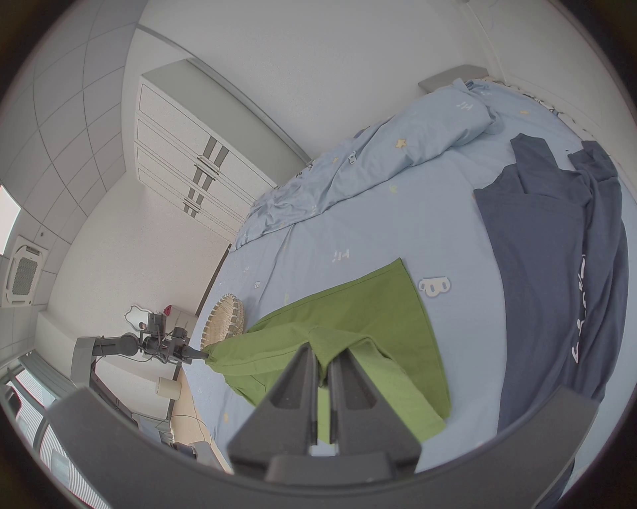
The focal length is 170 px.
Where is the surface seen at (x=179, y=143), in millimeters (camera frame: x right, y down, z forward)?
(-1166, -945, 1045)

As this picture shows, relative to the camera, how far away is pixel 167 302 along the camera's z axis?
8.084 feet

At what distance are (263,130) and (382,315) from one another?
169.2 cm

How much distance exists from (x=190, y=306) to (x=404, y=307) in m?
3.670

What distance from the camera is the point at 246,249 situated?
3.435 feet

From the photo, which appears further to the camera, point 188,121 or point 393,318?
point 188,121

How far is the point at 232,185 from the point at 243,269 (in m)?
0.959

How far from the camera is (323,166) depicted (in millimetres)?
685

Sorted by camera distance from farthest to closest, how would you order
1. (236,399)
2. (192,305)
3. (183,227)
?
(192,305)
(183,227)
(236,399)

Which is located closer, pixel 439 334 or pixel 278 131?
pixel 439 334

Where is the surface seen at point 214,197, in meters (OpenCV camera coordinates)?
(-1.093, -0.611, 1.595)

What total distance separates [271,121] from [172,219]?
7.108ft

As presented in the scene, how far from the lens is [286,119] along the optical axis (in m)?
1.246

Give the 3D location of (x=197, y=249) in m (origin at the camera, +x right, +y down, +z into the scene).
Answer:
(-2.135, -0.105, 2.667)

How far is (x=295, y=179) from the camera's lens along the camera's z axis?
1037 mm

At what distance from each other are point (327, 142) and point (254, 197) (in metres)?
0.836

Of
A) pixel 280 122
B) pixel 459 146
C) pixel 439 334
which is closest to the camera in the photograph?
pixel 439 334

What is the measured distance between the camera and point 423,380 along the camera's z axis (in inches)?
6.78

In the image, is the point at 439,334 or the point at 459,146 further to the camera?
the point at 459,146

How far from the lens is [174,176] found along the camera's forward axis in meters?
1.397

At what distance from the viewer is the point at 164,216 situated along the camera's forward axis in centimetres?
207.6

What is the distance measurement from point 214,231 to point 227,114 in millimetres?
1729

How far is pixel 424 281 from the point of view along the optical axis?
254 millimetres
